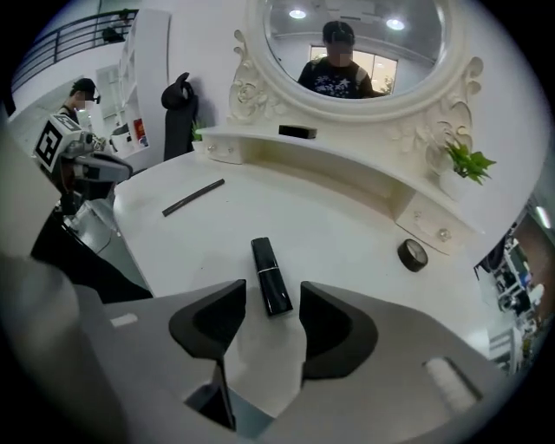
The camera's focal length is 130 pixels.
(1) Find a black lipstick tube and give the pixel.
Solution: [266, 269]
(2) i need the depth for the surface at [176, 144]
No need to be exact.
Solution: 551 millimeters
